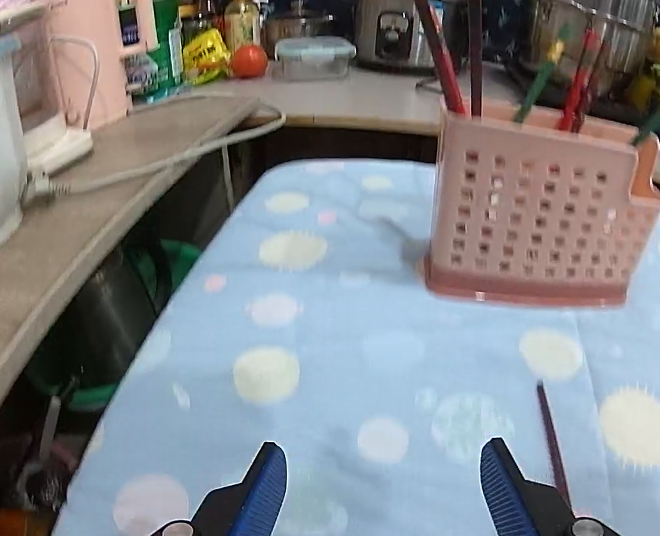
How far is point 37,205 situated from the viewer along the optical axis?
1.205ft

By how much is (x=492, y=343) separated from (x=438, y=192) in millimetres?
117

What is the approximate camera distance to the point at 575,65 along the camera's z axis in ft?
2.125

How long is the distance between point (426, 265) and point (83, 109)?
0.528 m

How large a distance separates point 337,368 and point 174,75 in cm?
67.0

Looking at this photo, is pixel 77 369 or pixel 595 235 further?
pixel 77 369

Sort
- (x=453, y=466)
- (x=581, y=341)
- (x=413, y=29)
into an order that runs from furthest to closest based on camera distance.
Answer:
(x=413, y=29)
(x=581, y=341)
(x=453, y=466)

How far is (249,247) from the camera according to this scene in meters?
0.400

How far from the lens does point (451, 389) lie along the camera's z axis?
25.9 centimetres

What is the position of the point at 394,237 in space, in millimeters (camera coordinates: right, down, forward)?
(61, -30, 403)

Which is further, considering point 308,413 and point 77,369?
point 77,369

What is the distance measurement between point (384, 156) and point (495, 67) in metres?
0.636

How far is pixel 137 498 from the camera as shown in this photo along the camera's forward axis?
205 millimetres

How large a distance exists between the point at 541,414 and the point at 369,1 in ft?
2.695

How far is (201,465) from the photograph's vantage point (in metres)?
0.223

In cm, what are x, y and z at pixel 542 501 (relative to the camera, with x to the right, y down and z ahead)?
(4.4, 4.8, 7.2)

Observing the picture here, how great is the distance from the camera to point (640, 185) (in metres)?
0.291

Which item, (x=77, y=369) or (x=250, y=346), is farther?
(x=77, y=369)

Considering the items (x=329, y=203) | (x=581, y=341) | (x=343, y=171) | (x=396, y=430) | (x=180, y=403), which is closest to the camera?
(x=396, y=430)

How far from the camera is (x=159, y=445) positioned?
0.235 m

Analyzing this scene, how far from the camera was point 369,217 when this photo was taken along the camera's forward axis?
0.435 metres

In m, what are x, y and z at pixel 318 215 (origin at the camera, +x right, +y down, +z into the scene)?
(-0.012, -0.054, 0.440)

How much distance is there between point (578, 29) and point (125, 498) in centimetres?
89.4
